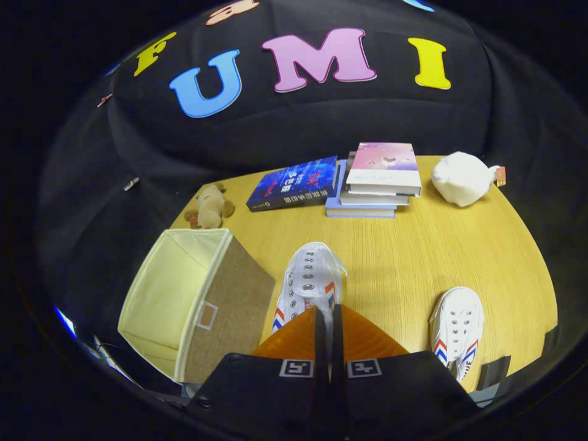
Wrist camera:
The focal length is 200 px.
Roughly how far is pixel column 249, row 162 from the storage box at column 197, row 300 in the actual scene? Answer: Looks like 0.768 m.
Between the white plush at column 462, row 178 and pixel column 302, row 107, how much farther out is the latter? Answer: Approximately 0.312 m.
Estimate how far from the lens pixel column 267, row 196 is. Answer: 0.560 m from the camera.
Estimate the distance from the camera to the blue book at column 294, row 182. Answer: Close to 0.555 m.
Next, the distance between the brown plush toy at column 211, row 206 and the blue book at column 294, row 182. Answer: Looks like 0.288 m.
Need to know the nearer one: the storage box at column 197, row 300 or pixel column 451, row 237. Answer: Going with the storage box at column 197, row 300.
